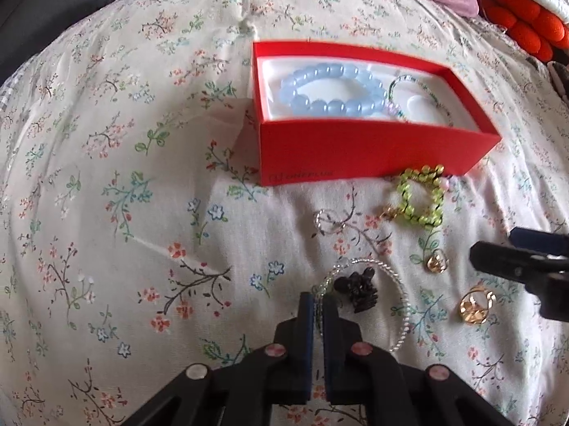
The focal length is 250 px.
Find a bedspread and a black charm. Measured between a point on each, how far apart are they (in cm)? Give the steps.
Bedspread: at (148, 254), depth ≈ 12.6 cm
Black charm: at (359, 287), depth ≈ 14.1 cm
Gap in the image plane ≈ 12.6 cm
Depth gap = 14.1 - 12.6 = 1.5 cm
Distance = √(gap in the image plane² + depth gap²) = √(12.6² + 1.5²) = 12.7 cm
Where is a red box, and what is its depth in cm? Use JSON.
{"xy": [303, 149], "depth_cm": 13.0}
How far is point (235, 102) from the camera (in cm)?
17.2
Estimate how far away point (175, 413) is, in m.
0.050
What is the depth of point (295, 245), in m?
0.148
